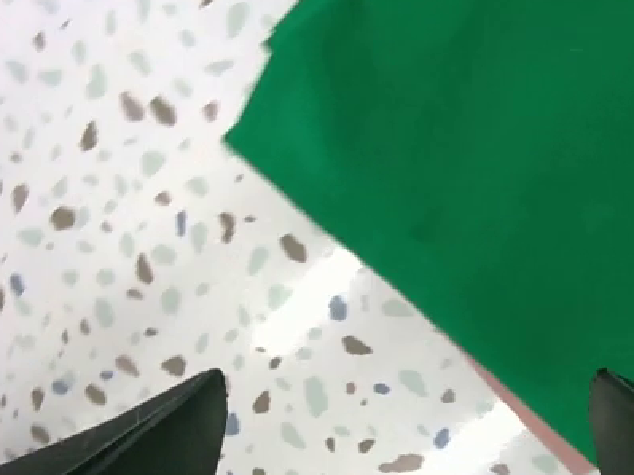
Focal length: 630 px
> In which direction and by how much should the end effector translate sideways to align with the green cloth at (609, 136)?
8 cm to the right
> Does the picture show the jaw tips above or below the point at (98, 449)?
above
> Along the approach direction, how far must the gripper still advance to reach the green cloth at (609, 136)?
13 cm
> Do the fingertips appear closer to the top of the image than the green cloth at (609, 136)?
no
